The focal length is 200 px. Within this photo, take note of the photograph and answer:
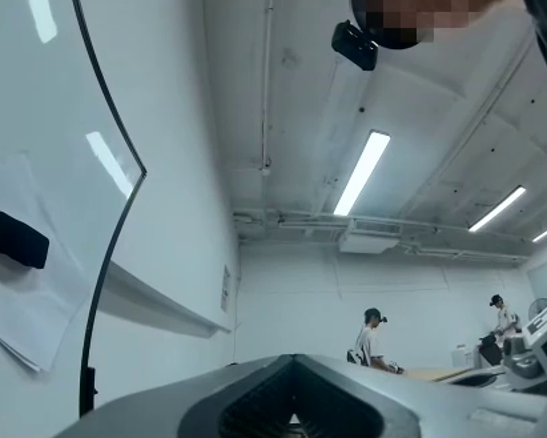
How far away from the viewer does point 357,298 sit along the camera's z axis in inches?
122.86

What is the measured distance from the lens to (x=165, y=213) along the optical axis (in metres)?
1.092

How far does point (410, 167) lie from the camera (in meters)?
2.636

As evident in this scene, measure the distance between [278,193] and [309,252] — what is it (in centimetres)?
128.4

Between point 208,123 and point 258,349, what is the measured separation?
2.970 meters

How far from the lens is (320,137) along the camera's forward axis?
7.865ft

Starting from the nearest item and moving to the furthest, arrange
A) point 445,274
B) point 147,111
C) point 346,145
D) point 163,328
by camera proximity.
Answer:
point 147,111
point 163,328
point 346,145
point 445,274

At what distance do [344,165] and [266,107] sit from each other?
4.627 feet

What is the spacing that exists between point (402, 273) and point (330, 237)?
1.664 m

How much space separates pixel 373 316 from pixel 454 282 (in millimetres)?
3012

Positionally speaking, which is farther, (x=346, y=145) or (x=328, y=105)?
(x=346, y=145)

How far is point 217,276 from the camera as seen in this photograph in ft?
7.080

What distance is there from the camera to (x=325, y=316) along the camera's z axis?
2947 millimetres

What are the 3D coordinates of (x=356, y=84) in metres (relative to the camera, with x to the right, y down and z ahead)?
(0.795, -1.430, 1.862)

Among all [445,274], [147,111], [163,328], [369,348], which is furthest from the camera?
[445,274]

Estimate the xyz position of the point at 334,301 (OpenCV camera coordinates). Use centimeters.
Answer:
(103.5, 139.0, 309.8)

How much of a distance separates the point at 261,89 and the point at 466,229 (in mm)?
4025

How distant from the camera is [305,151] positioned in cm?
255.3

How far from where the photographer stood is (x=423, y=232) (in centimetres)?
338.0

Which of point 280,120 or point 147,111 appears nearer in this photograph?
point 147,111

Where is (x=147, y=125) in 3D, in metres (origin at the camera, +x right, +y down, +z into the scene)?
(-0.589, -0.452, 0.873)

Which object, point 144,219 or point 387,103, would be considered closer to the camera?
point 144,219

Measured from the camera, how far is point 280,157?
2.630 meters
